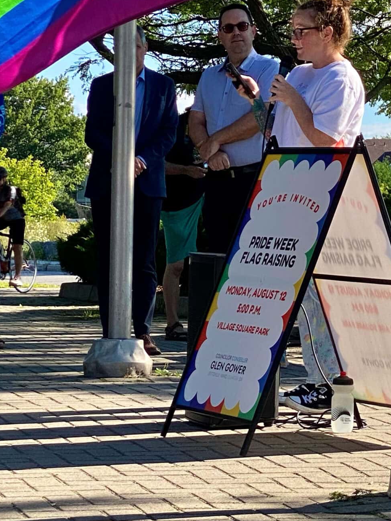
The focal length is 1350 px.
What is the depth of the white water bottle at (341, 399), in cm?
685.5
